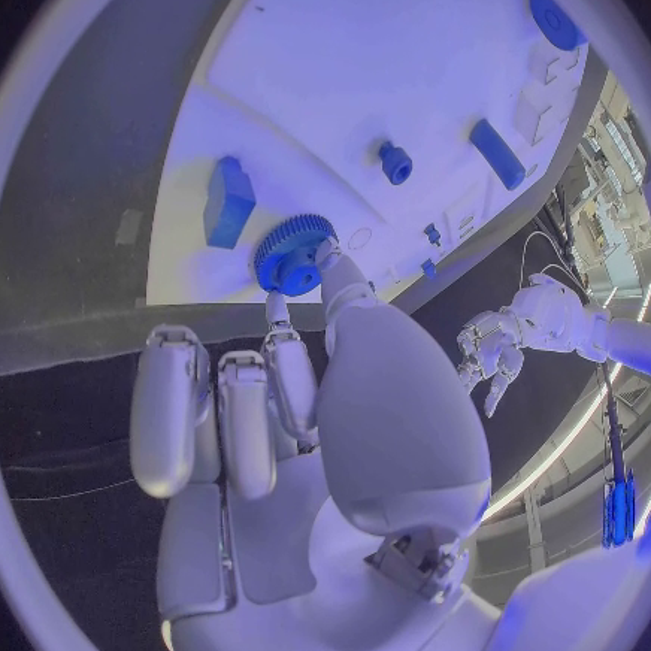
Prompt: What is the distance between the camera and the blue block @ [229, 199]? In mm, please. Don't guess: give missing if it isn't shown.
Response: 59 millimetres

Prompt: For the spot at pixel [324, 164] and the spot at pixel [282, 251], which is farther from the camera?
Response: the spot at pixel [282, 251]

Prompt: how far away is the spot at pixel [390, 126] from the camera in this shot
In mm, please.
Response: 73 millimetres

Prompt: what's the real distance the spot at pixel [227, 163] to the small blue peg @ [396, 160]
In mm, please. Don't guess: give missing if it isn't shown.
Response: 72 millimetres

